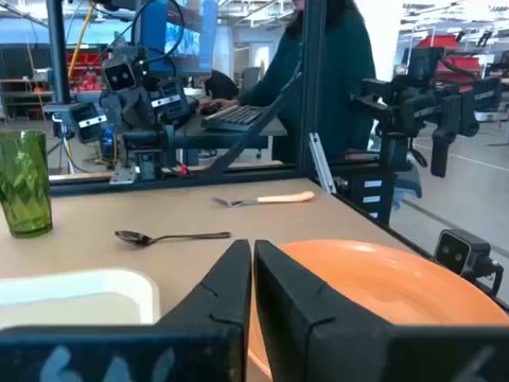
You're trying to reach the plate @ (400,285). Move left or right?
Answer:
right
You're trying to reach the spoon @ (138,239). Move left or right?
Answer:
left
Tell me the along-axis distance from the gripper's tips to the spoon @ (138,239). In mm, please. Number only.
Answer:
351
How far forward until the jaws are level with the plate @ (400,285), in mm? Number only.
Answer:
237
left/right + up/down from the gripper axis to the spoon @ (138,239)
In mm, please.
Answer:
left: 131, down: 175
